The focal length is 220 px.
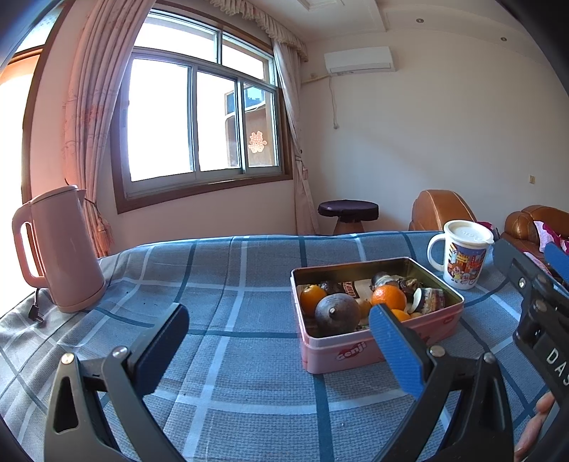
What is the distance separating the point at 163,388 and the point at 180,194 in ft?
4.249

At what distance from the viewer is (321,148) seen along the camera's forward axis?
93.97 inches

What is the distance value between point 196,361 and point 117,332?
14.5cm

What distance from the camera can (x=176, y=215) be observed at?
1.261 metres

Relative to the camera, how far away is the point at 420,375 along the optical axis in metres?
0.054

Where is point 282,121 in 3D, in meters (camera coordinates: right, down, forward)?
(0.052, -1.334, 2.123)

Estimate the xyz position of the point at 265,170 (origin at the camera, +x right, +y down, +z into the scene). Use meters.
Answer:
(-0.130, -0.723, 2.073)

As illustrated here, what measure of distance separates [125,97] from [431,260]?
150.9 cm

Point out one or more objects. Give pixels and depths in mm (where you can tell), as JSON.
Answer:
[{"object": "lidded cartoon mug", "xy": [461, 254], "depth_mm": 255}, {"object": "pink kettle", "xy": [59, 249]}, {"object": "dark round fruit", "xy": [336, 313], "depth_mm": 214}, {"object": "pink tin box", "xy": [341, 350], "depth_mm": 174}]

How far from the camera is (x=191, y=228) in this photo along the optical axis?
54.25 inches

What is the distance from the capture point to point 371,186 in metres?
2.244

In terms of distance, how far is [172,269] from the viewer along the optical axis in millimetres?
377

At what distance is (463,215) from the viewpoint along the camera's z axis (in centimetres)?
89.1

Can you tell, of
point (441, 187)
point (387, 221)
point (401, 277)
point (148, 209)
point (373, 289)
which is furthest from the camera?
point (387, 221)

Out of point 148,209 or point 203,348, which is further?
point 148,209

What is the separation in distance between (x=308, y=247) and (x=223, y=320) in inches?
7.62

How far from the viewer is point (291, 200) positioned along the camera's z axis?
241.8cm

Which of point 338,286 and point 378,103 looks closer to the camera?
point 338,286
